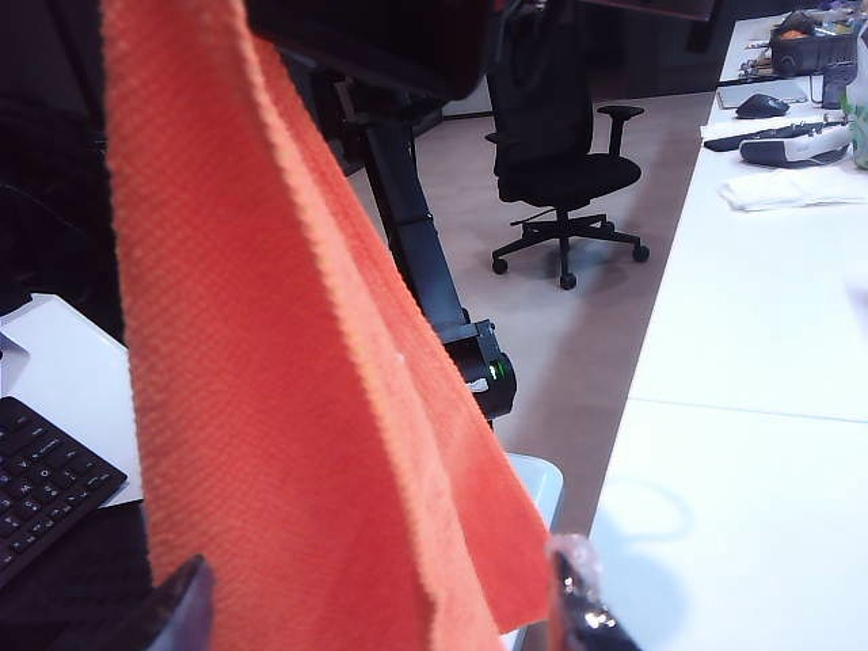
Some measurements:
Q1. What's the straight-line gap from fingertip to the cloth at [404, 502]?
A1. 1.0 cm

